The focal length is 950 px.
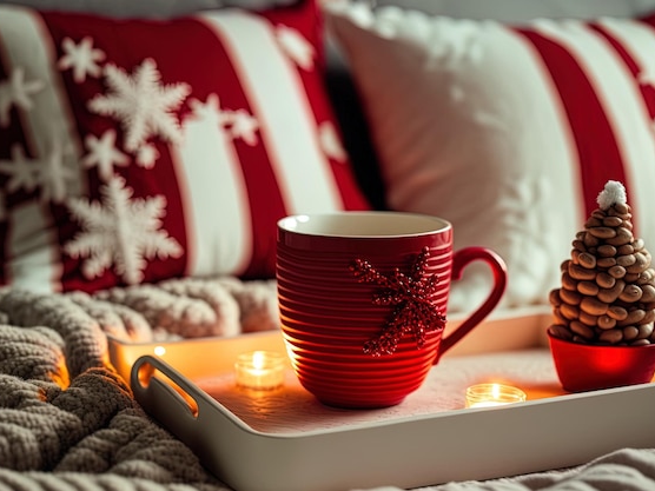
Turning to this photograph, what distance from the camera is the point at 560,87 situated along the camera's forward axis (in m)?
1.33

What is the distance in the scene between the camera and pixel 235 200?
1.19 meters

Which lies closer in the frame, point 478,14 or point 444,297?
point 444,297

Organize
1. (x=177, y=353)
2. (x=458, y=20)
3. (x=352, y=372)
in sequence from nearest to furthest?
(x=352, y=372) < (x=177, y=353) < (x=458, y=20)

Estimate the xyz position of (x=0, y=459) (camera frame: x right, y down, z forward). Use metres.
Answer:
(-0.22, 0.14, 0.64)

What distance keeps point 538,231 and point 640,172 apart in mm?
189

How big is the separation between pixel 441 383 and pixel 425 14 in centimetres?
81

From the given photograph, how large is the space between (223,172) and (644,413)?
0.62 meters

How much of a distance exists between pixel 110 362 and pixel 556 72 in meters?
0.78

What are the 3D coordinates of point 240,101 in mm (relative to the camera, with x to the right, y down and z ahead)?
(-112, -186, 1235)

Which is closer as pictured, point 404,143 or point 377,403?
point 377,403

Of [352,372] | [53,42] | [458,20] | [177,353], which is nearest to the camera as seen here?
[352,372]

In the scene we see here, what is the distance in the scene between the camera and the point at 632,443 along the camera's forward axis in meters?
0.76

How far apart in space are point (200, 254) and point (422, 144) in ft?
1.15

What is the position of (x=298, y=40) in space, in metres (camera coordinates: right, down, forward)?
(-0.04, -0.29, 1.36)

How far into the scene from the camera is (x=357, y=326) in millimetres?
735

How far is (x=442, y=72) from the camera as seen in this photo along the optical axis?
1314mm

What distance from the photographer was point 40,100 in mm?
1153

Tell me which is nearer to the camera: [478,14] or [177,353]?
[177,353]

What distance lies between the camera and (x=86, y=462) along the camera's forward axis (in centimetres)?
64

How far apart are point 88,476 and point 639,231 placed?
93 cm

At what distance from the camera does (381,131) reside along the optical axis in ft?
4.48

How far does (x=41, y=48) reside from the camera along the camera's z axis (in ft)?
3.85
